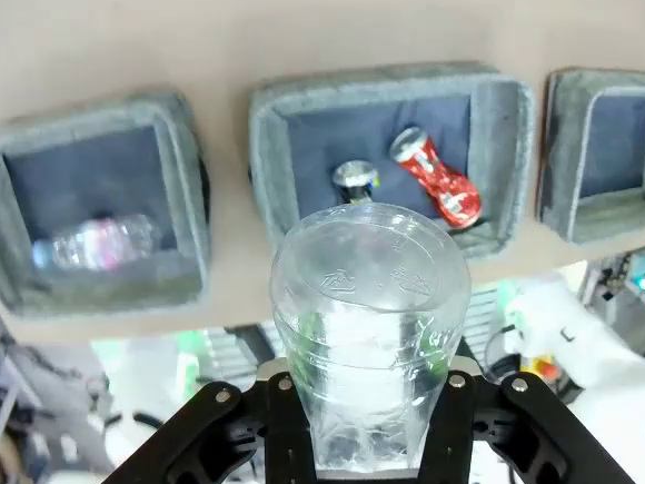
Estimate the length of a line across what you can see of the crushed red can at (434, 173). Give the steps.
Actual size ≈ 13.5 cm
Endpoints: (400, 133), (475, 221)
Size in the image = √((475 - 400)² + (221 - 133)²) = 116 px
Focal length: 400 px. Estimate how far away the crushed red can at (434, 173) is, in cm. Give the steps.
Depth = focal length · actual size / size in the image = 400 · 13.5 / 116 = 46.6 cm
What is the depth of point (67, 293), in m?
0.43
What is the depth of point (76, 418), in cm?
175.1
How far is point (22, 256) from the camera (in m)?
0.40
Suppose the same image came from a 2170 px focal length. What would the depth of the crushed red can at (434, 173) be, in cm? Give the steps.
Depth = focal length · actual size / size in the image = 2170 · 13.5 / 116 = 252.5 cm
